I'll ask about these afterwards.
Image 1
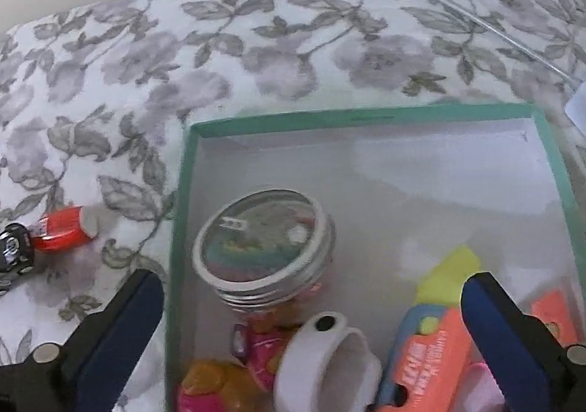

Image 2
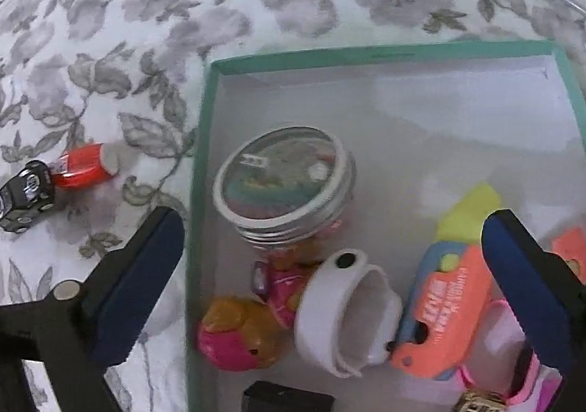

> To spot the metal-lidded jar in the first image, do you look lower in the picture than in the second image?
yes
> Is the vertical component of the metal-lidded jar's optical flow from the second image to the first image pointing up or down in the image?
down
